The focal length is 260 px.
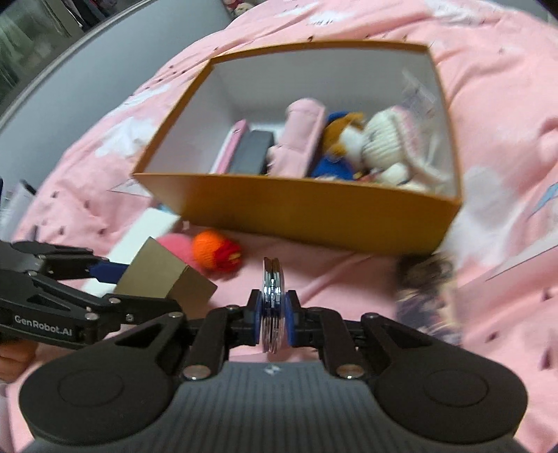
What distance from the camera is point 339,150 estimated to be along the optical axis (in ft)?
0.708

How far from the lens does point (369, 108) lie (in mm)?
319

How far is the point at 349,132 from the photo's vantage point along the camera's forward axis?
231 mm

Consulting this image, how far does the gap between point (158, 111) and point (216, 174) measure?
1.018 ft

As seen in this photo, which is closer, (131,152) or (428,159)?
(428,159)

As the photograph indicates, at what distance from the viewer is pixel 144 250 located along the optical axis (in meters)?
0.190

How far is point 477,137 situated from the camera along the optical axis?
0.646 feet

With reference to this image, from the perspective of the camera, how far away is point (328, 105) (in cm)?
34.0

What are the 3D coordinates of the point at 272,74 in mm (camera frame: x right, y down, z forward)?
(-2, -224, 317)

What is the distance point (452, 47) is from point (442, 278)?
403mm

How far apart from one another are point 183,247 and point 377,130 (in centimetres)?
22.2

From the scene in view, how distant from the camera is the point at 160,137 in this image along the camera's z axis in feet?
0.888

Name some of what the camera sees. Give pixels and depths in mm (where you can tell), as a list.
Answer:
- round compact mirror [273, 286]
- container [300, 206]: 202 mm
- dark patterned packet [425, 293]: 192 mm

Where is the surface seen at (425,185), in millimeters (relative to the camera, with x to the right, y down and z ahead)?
(122, -40, 184)

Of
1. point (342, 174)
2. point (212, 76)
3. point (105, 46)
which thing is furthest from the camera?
point (105, 46)

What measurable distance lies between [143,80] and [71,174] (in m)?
1.412

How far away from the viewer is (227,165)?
25.7 cm
